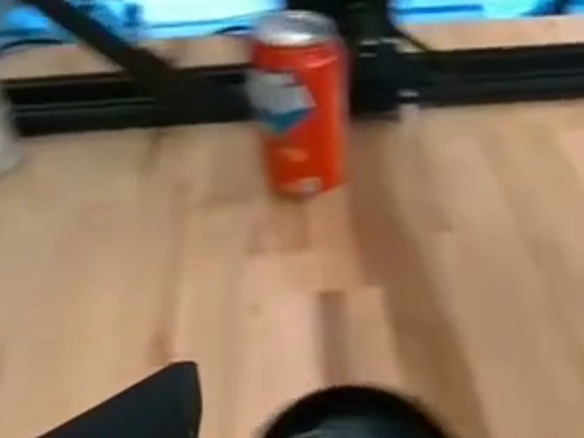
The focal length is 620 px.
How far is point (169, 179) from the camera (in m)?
0.495
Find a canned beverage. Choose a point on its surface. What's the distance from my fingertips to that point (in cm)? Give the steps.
Where the fingertips would meet: pixel (422, 386), depth: about 10.9 cm
Canned beverage: pixel (298, 57), depth: about 39.3 cm
Forward = object depth - fingertip depth = 39.3 - 10.9 = 28.4 cm
Right of the fingertips: about -5.2 cm
Down from the fingertips: about -16.3 cm
Straight-line distance = sqrt(forward^2 + right^2 + down^2) = sqrt(28.4^2 + (-5.2)^2 + (-16.3)^2) = 33.2 cm
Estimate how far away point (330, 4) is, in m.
0.504
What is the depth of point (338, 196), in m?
0.478
